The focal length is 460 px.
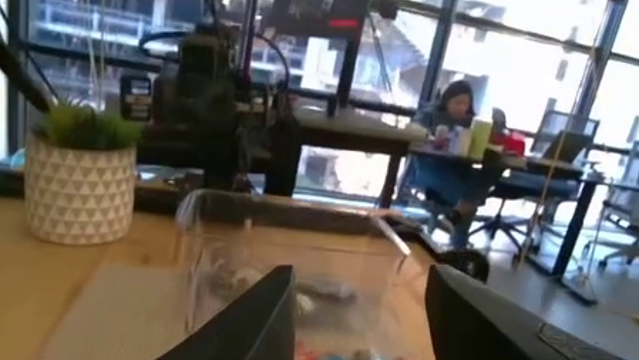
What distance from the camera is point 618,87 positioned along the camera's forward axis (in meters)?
3.79

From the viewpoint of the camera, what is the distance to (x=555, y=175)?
2759 mm

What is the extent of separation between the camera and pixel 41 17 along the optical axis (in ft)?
10.53

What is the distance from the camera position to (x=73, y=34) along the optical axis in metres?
3.25

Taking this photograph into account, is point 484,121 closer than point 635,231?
Yes

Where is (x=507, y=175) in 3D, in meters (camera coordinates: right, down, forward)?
(1.293, -0.026, 3.193)

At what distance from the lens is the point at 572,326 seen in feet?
8.57

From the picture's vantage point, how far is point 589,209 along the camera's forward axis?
11.533 feet

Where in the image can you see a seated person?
(453, 107)

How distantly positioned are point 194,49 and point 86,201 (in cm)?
23.3

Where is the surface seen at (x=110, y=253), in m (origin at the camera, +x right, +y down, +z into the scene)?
(-0.266, 0.094, 0.583)

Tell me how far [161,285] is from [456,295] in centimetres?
50.5

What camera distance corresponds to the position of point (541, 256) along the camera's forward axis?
140.61 inches

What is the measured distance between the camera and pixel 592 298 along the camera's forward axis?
3.07 meters

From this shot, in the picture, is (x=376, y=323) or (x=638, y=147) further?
(x=638, y=147)

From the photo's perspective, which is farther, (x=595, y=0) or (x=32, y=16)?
(x=595, y=0)

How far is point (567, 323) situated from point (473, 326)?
303.8cm

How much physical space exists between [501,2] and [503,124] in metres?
1.44
